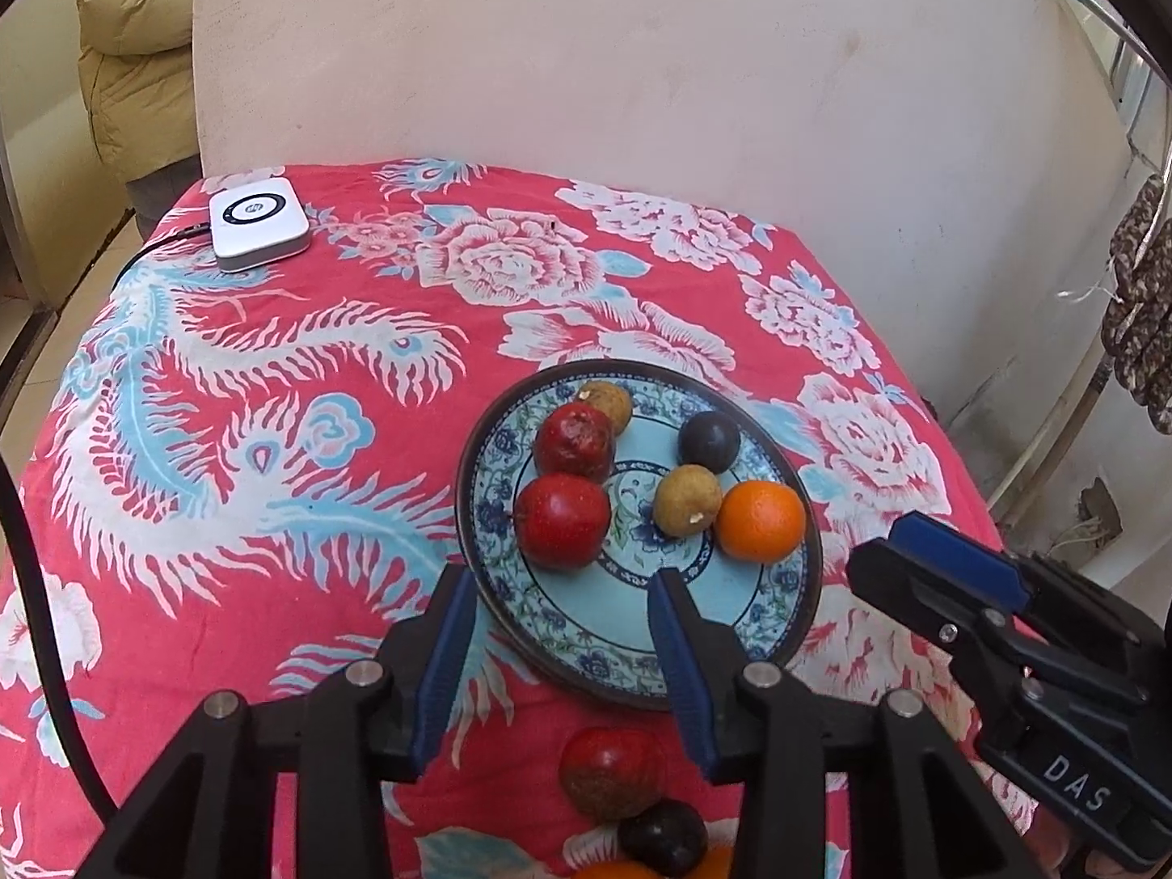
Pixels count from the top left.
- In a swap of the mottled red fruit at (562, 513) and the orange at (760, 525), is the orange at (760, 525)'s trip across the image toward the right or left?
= left
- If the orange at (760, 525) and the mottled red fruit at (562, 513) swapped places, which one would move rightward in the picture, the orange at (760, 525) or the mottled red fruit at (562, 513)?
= the mottled red fruit
